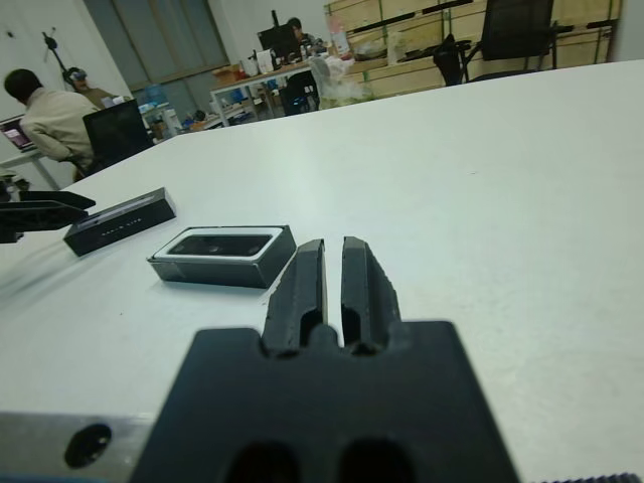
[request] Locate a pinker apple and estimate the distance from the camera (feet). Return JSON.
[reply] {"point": null, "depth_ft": null}
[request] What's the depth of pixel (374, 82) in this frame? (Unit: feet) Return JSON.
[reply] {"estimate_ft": 8.1}
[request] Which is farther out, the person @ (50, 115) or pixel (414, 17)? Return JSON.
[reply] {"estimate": "pixel (414, 17)"}
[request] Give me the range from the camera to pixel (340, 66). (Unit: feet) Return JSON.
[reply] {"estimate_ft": 8.0}
